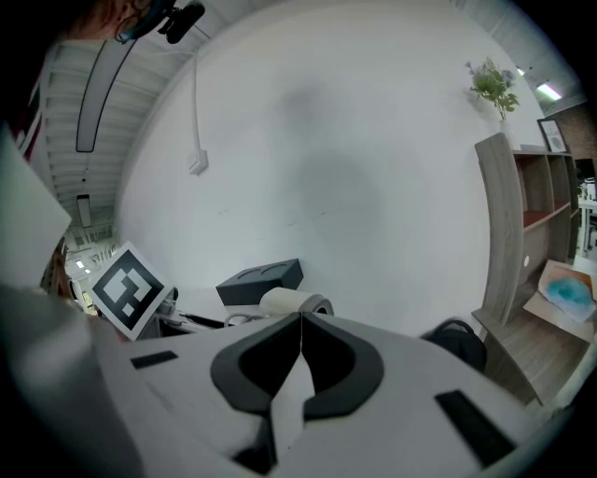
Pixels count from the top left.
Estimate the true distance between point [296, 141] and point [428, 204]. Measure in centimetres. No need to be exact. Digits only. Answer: 43
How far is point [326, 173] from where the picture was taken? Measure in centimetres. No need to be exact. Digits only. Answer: 38
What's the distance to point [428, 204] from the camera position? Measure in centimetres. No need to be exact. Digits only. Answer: 31
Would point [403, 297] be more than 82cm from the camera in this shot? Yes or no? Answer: no
